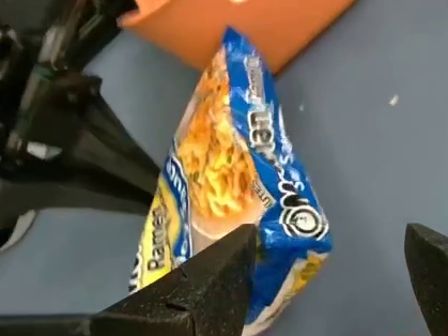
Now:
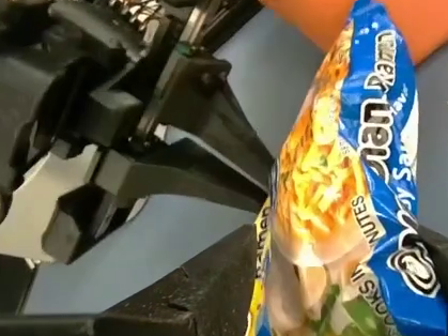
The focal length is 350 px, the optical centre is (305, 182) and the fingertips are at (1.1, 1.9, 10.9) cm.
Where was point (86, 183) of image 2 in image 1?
out of view
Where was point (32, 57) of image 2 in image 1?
out of view
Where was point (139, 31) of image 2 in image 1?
out of view
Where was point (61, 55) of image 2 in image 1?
out of view
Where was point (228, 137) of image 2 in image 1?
[104, 149]
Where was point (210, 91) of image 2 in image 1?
[80, 106]
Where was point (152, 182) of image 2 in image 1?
[31, 199]
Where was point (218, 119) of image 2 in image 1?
[91, 134]
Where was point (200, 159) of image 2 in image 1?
[81, 171]
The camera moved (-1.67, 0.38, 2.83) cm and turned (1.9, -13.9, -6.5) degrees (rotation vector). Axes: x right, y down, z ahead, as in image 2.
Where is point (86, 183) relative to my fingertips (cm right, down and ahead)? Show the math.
In image 1: out of view, so can't triangulate
Depth by eye ≈ 16.1 cm
Right of the camera = (x - centre x) × depth / focal length = (86 - 305) × 16.1 / 350 = -10.1 cm
Down from the camera = (y - centre y) × depth / focal length = (183 - 182) × 16.1 / 350 = 0.0 cm
From the fingertips = (right, down, depth) - fingertips = (-10.1, 0.0, 16.1) - (1.1, 1.9, 10.9) = (-11.2, -1.9, 5.2) cm
Is that point where the fingertips would close? no
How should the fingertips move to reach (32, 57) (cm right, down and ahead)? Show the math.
In image 1: out of view, so can't triangulate
Depth by eye ≈ 10.6 cm
Right of the camera = (x - centre x) × depth / focal length = (32 - 305) × 10.6 / 350 = -8.3 cm
Down from the camera = (y - centre y) × depth / focal length = (57 - 182) × 10.6 / 350 = -3.8 cm
From the fingertips = (right, down, depth) - fingertips = (-8.3, -3.8, 10.6) - (1.1, 1.9, 10.9) = (-9.4, -5.7, -0.3) cm
Is that point where the fingertips would close? no
